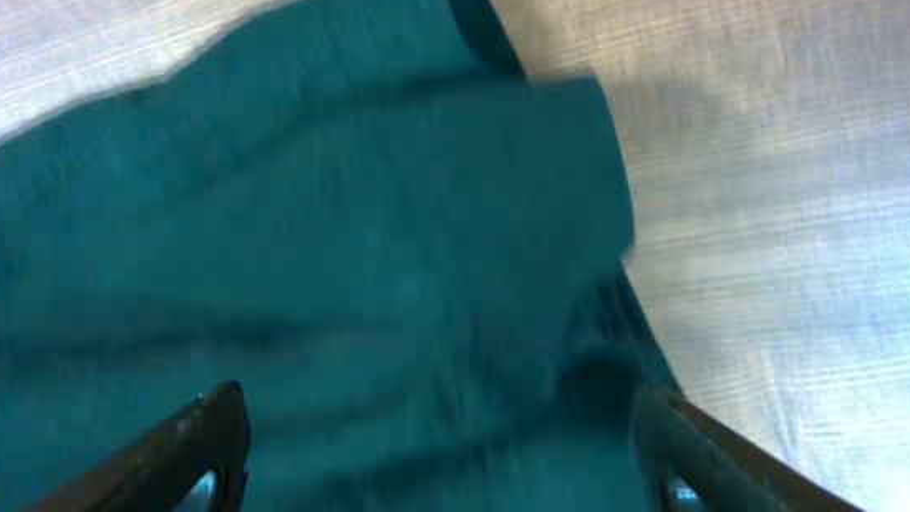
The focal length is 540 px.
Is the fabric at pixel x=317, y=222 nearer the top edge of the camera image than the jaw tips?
Yes
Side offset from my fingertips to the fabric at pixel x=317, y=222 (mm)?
Left 48 mm
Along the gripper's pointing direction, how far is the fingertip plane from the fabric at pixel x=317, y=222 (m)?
0.10 m
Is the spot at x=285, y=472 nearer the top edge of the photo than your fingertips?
No
